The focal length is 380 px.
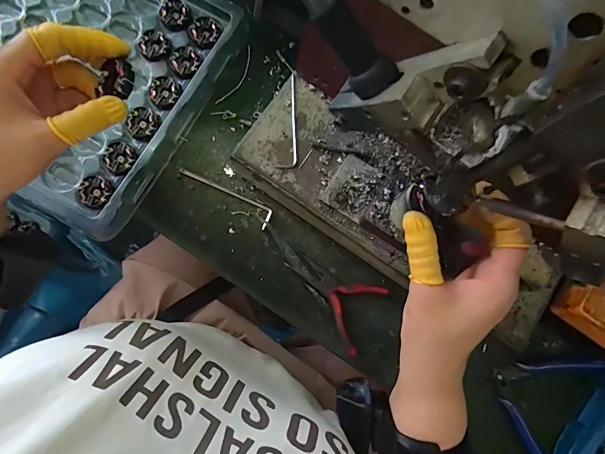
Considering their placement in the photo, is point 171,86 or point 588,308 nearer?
point 588,308

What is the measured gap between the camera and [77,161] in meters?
0.358

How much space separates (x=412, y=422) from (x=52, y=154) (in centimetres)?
30.7

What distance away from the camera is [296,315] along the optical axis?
367 mm

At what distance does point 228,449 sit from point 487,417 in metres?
0.250

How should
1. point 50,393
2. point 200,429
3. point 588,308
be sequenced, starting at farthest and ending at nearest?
point 588,308 → point 200,429 → point 50,393

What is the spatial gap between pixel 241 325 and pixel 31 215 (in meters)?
0.378

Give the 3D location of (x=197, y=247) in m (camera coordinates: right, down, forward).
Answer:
(-0.102, 0.020, 0.364)

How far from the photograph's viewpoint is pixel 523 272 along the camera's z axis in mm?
331

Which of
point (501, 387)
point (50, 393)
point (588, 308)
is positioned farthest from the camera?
point (501, 387)

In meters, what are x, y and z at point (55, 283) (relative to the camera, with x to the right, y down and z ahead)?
(-0.459, 0.104, 0.687)

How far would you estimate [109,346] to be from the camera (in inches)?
9.63

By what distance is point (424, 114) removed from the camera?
0.595ft

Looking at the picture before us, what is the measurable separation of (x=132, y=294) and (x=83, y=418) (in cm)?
32.8

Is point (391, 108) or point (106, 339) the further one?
point (106, 339)

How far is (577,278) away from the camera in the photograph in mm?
214

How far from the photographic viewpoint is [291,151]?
33.7cm

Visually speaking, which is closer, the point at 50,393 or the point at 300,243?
the point at 50,393

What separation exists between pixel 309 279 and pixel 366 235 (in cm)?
7.1

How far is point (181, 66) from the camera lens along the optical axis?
38.1cm

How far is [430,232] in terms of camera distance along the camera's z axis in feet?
0.826

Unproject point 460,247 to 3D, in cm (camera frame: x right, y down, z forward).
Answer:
(12.7, 1.6, 31.2)

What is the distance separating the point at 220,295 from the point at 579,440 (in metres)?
0.416
